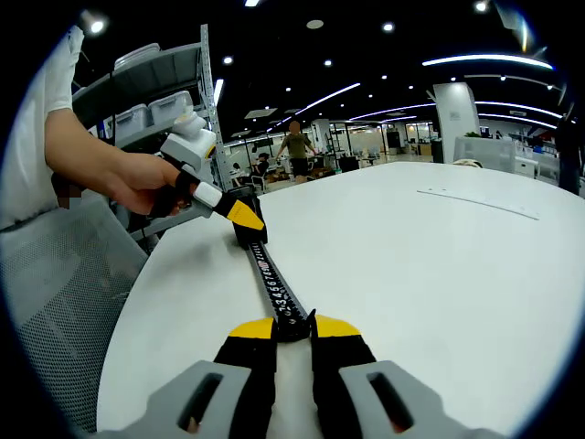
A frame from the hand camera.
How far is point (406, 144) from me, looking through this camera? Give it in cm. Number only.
512.3

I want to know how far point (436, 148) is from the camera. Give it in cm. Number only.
395.7

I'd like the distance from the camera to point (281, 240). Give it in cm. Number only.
28.0

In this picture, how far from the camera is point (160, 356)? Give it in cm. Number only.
10.3

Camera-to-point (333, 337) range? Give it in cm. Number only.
8.0

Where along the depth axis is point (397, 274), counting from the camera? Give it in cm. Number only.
15.4

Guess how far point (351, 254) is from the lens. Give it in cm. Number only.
20.5

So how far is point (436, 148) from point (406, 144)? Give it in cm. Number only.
131.2

